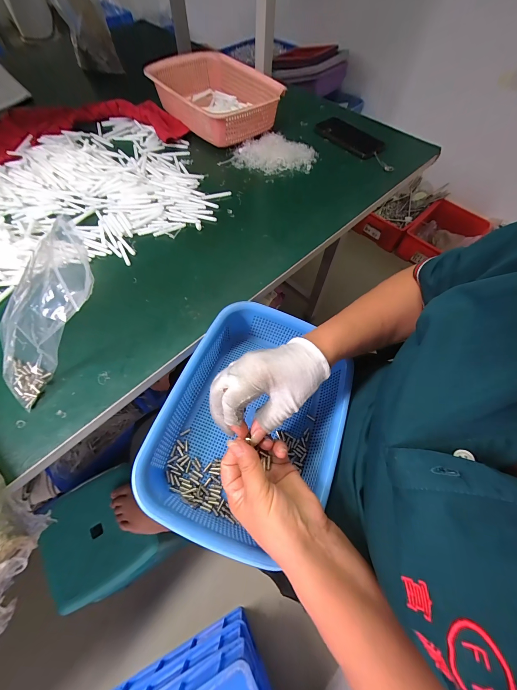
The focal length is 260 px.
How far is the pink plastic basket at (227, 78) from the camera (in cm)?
61.5
